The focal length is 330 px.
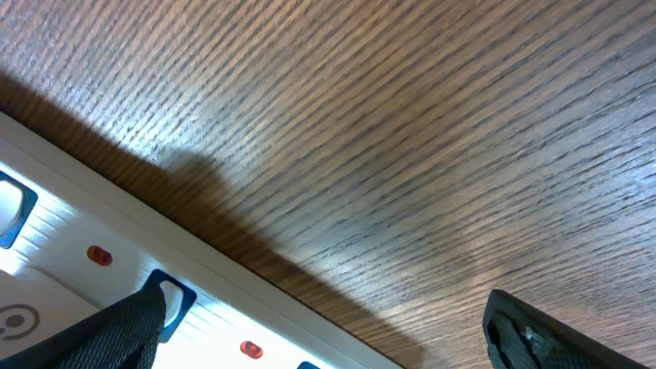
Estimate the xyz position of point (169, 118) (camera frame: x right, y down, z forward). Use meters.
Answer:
(-0.046, -0.019, 0.098)

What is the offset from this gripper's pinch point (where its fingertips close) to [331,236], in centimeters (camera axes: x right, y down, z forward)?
(0.2, -1.8, 1.0)

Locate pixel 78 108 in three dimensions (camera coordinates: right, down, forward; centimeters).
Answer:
(-7.6, -2.3, 10.2)

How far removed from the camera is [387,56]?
81 millimetres

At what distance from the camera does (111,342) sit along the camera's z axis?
72 millimetres

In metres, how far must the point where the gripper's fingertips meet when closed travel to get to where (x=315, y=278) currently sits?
0.02

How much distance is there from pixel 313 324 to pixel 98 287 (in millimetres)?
75

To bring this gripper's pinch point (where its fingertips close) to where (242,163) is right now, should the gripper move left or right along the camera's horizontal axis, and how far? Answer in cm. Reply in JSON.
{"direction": "left", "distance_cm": 2.5}

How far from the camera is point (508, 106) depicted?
81 millimetres

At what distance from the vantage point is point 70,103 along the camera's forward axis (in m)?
0.10

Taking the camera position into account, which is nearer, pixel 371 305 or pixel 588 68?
pixel 588 68

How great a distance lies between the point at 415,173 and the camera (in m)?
0.09

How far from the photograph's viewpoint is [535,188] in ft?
0.29

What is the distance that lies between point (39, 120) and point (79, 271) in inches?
2.03

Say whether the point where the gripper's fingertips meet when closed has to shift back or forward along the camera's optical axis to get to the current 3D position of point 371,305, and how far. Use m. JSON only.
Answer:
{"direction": "forward", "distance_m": 0.019}

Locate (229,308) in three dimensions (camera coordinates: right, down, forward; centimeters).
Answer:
(-3.1, 4.1, 10.9)

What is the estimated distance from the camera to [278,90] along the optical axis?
0.09 meters

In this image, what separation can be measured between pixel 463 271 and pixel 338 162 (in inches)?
2.02

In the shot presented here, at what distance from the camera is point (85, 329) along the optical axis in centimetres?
6.7

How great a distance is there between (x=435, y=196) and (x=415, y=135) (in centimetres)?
1.9

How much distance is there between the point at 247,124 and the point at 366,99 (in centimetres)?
3.4

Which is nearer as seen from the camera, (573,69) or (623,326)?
(573,69)

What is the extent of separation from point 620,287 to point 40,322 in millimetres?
178

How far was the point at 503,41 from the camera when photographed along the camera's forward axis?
75mm

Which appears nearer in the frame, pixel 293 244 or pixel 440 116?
pixel 440 116
